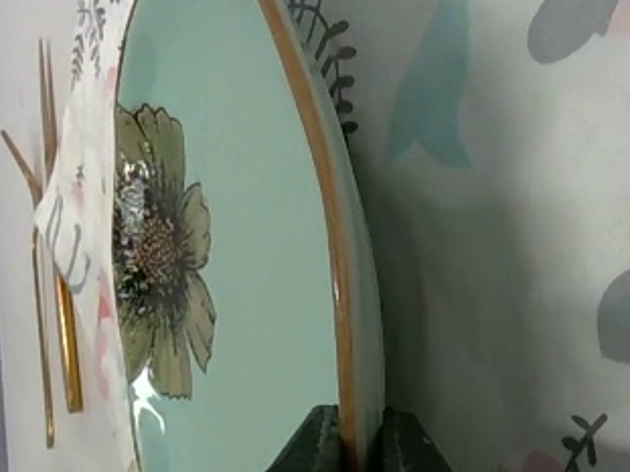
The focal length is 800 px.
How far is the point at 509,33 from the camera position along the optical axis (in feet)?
0.459

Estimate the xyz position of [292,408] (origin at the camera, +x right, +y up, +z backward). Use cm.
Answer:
(-0.6, -4.4, -20.1)

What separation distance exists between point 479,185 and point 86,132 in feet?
0.976

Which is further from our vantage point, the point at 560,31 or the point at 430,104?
the point at 430,104

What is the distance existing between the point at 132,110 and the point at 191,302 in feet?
0.213

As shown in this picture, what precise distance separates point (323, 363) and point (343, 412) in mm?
56

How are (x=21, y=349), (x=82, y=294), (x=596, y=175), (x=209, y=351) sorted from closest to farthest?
(x=596, y=175) < (x=209, y=351) < (x=82, y=294) < (x=21, y=349)

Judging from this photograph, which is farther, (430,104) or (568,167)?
(430,104)

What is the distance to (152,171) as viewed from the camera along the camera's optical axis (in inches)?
10.54

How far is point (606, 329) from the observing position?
12.0cm

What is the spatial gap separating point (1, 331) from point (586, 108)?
2.216 ft

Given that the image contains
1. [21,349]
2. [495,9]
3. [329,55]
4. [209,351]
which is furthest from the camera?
[21,349]

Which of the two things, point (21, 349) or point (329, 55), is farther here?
point (21, 349)

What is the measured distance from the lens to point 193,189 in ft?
0.818

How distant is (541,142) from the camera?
133 mm

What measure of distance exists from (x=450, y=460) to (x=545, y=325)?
0.038 metres

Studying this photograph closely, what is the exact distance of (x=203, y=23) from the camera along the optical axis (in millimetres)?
221

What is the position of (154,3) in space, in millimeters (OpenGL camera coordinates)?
(-44, 64, -232)

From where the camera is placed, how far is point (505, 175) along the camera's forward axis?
14.0 centimetres

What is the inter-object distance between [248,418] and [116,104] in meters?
0.113

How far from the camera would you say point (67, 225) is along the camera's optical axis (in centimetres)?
44.9

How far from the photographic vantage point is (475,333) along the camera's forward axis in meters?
0.147

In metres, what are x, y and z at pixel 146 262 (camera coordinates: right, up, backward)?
(-0.057, -0.010, -0.279)
